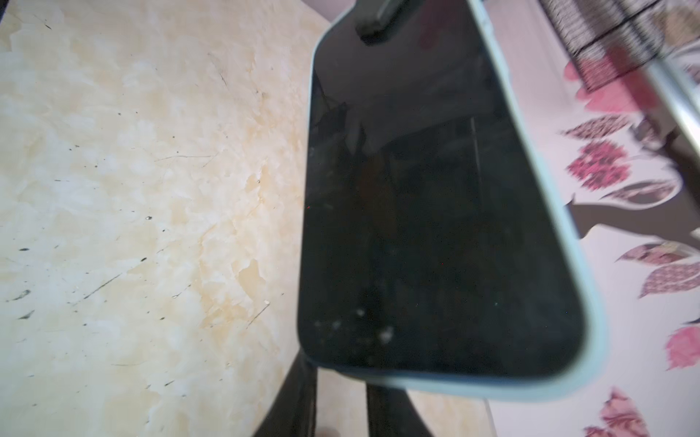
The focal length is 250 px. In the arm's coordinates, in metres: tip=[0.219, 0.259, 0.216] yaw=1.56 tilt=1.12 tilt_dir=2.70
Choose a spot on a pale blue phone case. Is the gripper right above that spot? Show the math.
Pale blue phone case: pixel (590, 302)
Where the gripper would land: (196, 348)
Error right in the picture: about -0.007 m, after correcting for the viewing angle (in raw pixels, the point is right of the landing spot)
Error up in the picture: about 0.006 m
Picture right, in the arm's axes = (cos(yaw), sin(yaw)) = (cos(1.56), sin(1.56)) = (0.011, 1.000)
Picture up, in the arm's axes = (-sin(yaw), cos(yaw)) = (-1.000, 0.011)
Move = error right * picture right + error up * picture up = -0.007 * (0.011, 1.000) + 0.006 * (-1.000, 0.011) = (-0.006, -0.007) m
Goal = tip + move = (0.219, 0.259) + (-0.006, -0.007) = (0.213, 0.252) m
Length of the move = sqrt((-0.006)^2 + (-0.007)^2) = 0.009 m
Lined up (within 0.02 m)? 0.009 < 0.02, so yes
